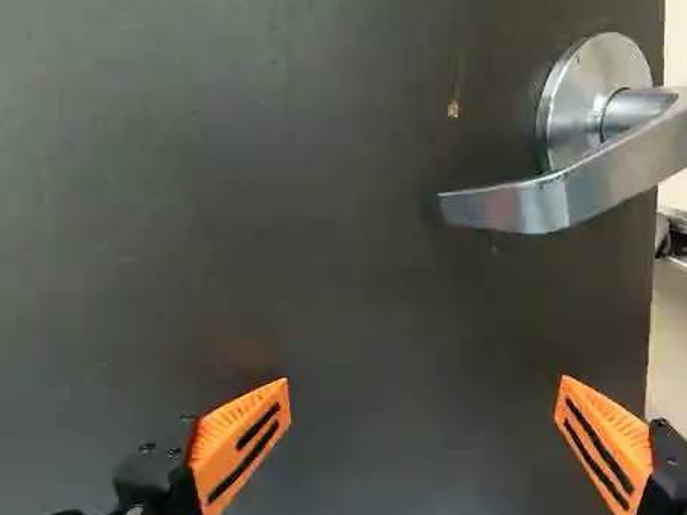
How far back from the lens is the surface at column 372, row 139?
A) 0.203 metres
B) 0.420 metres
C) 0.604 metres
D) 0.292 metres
A
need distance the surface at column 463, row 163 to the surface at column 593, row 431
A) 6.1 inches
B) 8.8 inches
A
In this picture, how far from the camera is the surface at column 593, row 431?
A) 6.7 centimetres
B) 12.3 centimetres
B
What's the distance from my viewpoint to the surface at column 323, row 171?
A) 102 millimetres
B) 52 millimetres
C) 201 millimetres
C
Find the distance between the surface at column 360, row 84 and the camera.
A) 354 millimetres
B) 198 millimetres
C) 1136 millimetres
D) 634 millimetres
B
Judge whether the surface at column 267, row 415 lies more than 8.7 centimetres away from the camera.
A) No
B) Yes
B
